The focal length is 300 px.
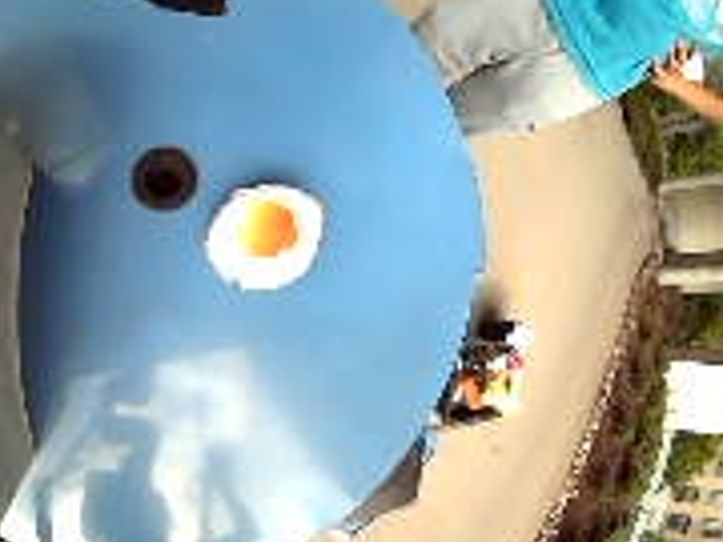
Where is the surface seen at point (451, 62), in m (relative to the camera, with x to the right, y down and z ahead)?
(0.204, -0.477, 0.581)

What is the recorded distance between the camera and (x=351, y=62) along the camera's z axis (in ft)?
1.34

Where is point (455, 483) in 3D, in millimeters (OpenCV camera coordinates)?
(586, 1349, 1611)

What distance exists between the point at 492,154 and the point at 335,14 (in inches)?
69.27

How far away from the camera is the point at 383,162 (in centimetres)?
44.0

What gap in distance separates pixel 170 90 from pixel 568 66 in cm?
65.0

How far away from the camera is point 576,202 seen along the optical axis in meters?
2.72

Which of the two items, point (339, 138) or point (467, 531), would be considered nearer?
point (339, 138)

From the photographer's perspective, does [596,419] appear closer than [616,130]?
Yes

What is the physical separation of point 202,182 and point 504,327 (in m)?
1.73

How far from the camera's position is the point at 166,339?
0.28 m

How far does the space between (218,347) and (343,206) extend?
23.5cm

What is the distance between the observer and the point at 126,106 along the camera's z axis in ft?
0.82

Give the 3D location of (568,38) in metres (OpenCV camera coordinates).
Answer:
(0.363, -0.410, 0.369)

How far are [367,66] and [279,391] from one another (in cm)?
49.5

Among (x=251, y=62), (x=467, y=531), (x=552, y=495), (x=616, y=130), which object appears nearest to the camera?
(x=251, y=62)

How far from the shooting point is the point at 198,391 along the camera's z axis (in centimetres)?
29.8

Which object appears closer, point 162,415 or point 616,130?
point 162,415

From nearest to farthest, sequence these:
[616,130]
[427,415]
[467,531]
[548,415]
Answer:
[427,415] → [467,531] → [548,415] → [616,130]

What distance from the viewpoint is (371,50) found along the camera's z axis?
429mm

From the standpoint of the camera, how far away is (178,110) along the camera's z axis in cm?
28.4

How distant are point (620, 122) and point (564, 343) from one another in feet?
19.61

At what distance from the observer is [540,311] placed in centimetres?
215.2
